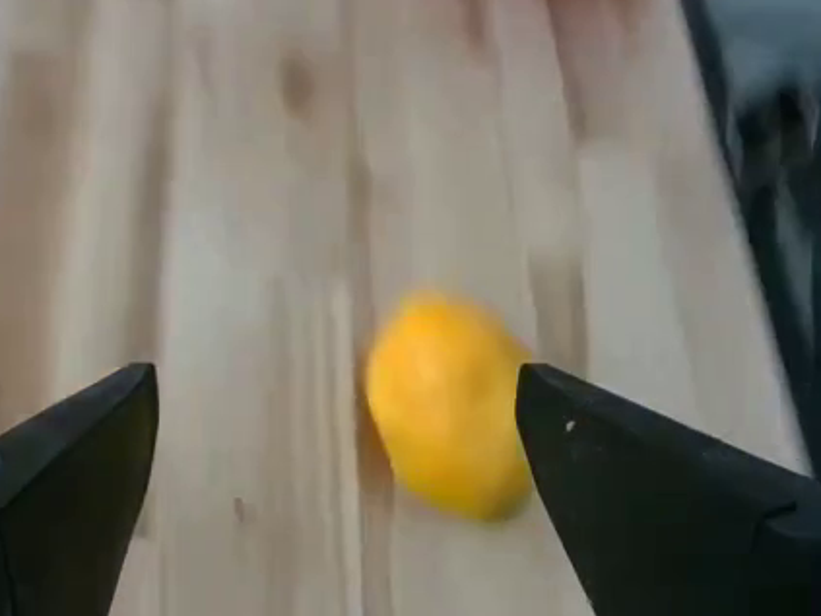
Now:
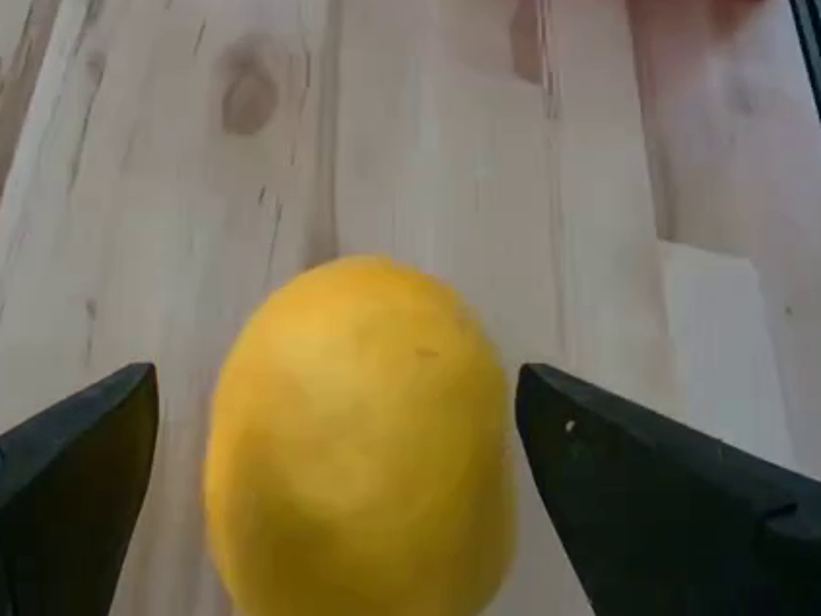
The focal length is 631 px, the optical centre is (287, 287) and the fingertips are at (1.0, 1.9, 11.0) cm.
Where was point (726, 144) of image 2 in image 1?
[621, 80]
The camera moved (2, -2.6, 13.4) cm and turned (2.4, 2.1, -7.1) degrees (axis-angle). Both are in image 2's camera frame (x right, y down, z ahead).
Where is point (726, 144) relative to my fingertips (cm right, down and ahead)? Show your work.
Same point in image 1: (621, 80)
Lens distortion: small
Without the rotation = (621, 80) rotated by (-2.4, -2.1, 7.1) degrees = (609, 152)
Disparity in x = 609 - 726 = -117 px
Pixels from centre = 609 - 287 = 322 px
Depth = (focal length * move right - pixels from centre * move ahead) / disparity = (631 * 2 - 322 * 13.4) / (-117) = (1262 - 4314.8) / (-117) = -3052.8 / (-117) = 26.1 cm
Right of the camera ~ 18.4 cm
Down from the camera ~ -6.0 cm
From the fingertips = (right, down, depth) - fingertips = (18.4, -6.0, 26.1) - (1.0, 1.9, 11.0) = (17.4, -7.9, 15.1) cm
Would the fingertips close on that exact spot? no
